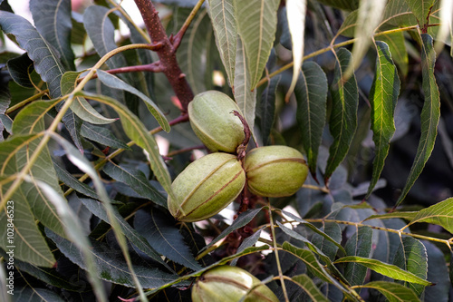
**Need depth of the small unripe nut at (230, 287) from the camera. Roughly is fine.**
32cm.

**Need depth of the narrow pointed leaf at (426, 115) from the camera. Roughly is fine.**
36cm.

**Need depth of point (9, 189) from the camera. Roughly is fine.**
29cm.

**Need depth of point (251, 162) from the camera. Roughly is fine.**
38cm.

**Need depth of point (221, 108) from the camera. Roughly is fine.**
38cm.

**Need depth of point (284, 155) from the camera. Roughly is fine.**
38cm.

